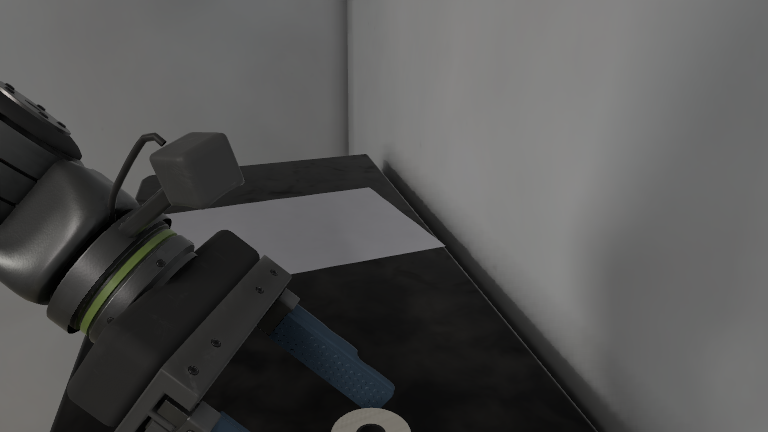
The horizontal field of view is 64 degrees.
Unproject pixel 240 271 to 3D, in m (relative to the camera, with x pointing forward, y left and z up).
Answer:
(0.317, 0.074, -0.029)

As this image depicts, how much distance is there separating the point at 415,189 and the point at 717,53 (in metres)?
0.550

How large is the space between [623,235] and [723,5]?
15.0 cm

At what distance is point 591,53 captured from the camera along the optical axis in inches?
16.28

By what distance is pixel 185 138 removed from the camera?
0.798 ft

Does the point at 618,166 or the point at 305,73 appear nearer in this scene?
the point at 618,166

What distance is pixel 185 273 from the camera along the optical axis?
11.38 inches

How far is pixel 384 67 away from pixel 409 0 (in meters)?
0.164

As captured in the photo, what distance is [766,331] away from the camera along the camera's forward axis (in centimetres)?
29.3

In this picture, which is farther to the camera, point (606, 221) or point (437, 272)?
point (437, 272)

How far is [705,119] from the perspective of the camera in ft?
1.048

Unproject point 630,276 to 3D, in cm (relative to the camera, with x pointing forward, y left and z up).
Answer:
(39.2, -15.7, -3.9)

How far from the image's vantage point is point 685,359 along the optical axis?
34.8 centimetres

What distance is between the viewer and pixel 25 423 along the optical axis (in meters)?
1.341

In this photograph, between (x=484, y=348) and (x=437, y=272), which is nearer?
(x=484, y=348)

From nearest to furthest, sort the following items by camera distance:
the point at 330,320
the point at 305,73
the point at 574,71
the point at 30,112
the point at 30,112 < the point at 574,71 < the point at 330,320 < the point at 305,73

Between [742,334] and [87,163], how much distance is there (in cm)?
116.2

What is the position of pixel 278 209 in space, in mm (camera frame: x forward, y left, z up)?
(749, 129, 8)

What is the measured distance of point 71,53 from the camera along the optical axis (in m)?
1.105

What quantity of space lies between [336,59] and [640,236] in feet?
3.089

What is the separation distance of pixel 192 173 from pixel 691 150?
25.9cm

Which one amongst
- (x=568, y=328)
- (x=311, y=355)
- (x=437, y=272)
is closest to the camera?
(x=311, y=355)

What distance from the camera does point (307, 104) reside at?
48.94 inches
